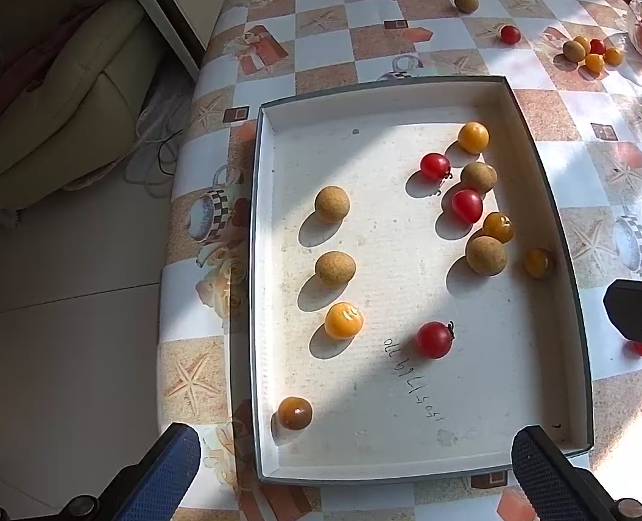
Depth comparison of the white tray at column 399, row 450 and pixel column 307, row 159: the farther is pixel column 307, row 159.
The picture puts the red tomato at column 434, row 340 at a depth of 21.8 cm.
The distance between the lens and pixel column 107, row 143 is 100.4 cm.
